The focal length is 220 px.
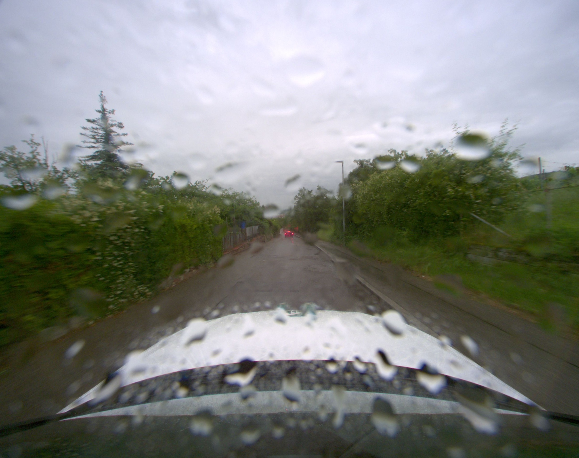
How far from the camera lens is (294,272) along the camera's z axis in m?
7.69

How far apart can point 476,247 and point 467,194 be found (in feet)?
4.43

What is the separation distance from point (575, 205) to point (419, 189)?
3.89 meters

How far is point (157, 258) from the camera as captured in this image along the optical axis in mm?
5343

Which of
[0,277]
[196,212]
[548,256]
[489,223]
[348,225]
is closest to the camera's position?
[0,277]

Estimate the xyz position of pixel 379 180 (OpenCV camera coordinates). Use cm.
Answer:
(390, -209, 980)

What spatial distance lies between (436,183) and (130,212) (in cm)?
766

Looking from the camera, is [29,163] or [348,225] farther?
[348,225]

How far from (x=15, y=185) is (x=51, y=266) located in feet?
40.4

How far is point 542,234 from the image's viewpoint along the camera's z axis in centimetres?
398

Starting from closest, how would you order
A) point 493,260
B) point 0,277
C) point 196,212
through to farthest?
point 0,277 → point 493,260 → point 196,212

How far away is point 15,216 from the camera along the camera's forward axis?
2.77 meters

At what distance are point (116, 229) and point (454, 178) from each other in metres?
8.26

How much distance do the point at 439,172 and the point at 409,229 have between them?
2.68m

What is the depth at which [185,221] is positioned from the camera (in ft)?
23.5

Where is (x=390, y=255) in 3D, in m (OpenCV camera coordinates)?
(3.35, 0.94, 7.47)

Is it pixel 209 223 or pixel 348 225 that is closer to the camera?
pixel 209 223

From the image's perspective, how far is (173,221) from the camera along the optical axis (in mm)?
6427

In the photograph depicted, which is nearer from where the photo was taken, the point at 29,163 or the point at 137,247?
the point at 137,247

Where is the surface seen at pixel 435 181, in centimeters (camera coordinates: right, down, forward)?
(434, -140, 664)

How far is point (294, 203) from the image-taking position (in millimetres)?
43615

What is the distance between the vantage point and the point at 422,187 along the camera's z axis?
274 inches

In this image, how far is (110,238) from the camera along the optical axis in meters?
4.00
